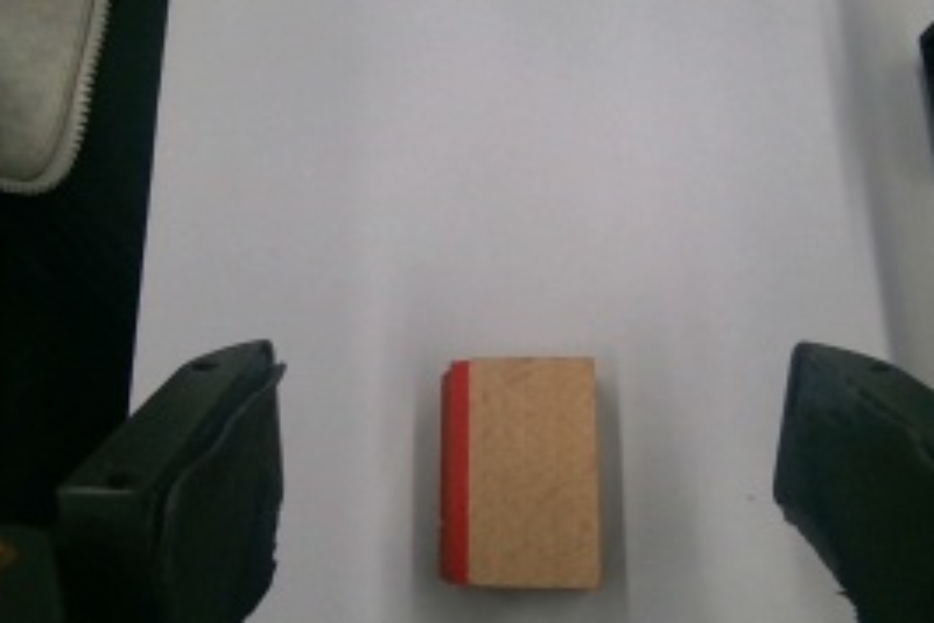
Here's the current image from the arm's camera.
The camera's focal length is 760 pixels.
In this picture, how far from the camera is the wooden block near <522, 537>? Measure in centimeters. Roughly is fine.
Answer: 12 centimeters
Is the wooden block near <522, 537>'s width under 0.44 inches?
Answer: No
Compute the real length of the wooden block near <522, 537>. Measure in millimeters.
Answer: 35 millimeters
